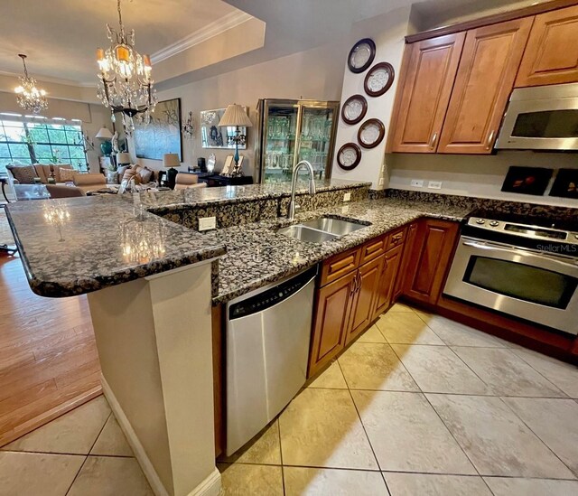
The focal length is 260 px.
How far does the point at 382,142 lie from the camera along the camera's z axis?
8.32 feet

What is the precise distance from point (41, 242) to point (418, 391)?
6.53 feet

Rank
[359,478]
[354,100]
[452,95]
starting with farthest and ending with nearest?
[354,100], [452,95], [359,478]

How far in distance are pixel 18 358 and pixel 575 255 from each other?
3.76 metres

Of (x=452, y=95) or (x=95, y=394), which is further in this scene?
(x=452, y=95)

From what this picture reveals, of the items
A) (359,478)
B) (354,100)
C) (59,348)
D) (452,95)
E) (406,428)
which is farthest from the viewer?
(354,100)

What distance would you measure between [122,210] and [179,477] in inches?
40.7

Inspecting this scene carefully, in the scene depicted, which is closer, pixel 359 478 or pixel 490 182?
pixel 359 478

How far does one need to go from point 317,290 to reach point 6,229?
5.59 m

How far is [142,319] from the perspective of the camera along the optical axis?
766 millimetres

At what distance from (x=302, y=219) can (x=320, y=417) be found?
1.20 metres

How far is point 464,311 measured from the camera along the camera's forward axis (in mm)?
2262

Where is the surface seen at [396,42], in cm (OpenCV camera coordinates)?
(94, -179, 227)

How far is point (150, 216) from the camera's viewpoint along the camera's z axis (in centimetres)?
103

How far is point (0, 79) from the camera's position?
6.23 m

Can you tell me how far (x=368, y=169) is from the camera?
271cm

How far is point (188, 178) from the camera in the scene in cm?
450

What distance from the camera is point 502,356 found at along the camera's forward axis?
6.50 feet

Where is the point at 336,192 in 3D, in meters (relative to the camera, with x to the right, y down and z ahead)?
(0.43, -0.50, 2.34)

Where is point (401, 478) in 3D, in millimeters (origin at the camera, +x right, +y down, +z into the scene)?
(513, 1052, 1185)

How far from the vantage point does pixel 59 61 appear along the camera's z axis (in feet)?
17.5

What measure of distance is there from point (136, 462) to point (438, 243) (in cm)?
250

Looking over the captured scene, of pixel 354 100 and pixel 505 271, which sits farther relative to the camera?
pixel 354 100
